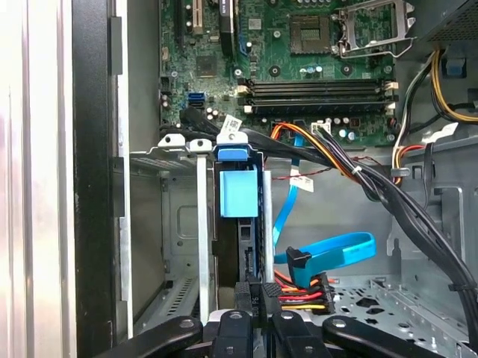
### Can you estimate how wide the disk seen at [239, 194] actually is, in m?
0.021 m

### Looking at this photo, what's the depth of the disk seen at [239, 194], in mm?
166 mm

